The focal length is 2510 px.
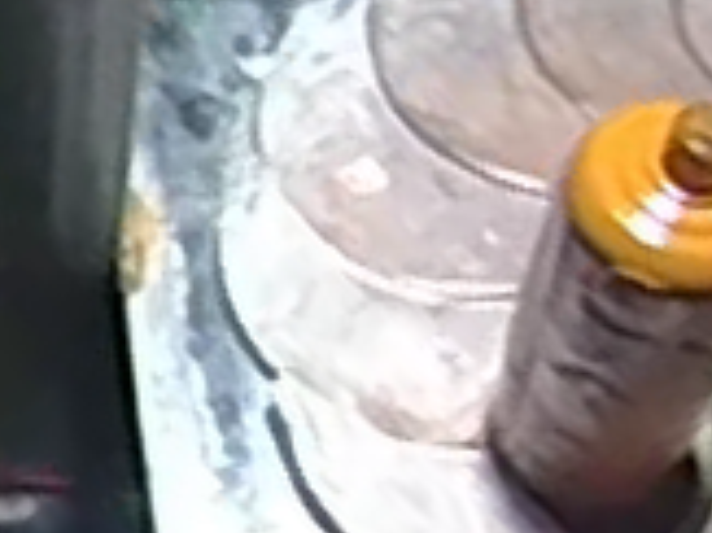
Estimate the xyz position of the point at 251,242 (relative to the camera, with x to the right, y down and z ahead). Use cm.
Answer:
(-4.2, -1.0, 101.2)

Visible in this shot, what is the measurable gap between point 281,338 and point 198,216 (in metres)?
0.07

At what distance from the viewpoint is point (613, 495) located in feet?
3.09

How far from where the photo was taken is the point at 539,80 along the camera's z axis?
1.10 metres

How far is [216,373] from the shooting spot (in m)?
0.98

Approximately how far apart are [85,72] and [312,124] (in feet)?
0.54

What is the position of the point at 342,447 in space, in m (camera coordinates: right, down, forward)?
(-0.005, 0.069, 0.959)

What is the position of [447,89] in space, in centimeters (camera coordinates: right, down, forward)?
(4.0, -7.7, 108.5)

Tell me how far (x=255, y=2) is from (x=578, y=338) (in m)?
0.29

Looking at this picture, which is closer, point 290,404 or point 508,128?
point 290,404

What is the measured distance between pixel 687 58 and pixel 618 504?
273mm

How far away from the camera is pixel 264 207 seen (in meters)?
1.02

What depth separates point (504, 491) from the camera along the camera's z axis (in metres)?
0.95

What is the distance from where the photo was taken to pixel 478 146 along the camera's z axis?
107.0cm

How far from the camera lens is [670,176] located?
83.9 centimetres

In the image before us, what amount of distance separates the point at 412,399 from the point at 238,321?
0.08 m

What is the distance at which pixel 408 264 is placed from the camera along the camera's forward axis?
3.390 ft

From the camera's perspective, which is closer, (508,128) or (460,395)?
(460,395)

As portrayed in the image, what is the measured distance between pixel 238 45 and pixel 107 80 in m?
0.18

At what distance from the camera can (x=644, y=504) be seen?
0.95m
